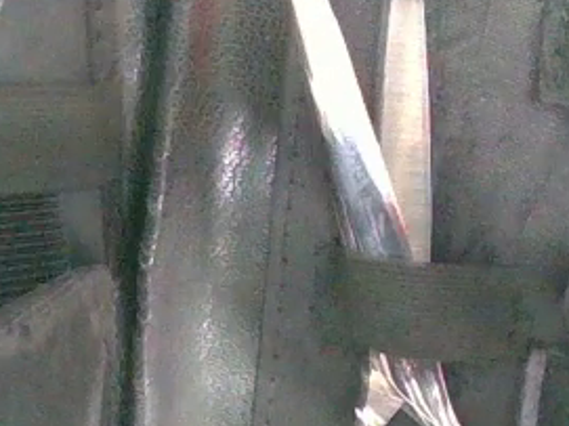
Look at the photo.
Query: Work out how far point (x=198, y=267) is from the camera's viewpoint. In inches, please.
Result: About 6.1in
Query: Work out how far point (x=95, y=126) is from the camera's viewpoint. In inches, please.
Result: About 5.8in
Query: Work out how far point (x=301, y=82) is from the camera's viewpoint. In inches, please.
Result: About 5.5in
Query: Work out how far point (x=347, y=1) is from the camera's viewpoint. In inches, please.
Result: About 5.3in
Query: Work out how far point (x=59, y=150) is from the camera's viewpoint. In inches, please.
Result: About 5.8in
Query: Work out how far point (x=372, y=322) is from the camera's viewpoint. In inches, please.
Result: About 5.9in
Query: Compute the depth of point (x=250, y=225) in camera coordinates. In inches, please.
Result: About 5.9in
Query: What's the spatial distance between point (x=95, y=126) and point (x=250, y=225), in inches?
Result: About 1.3in
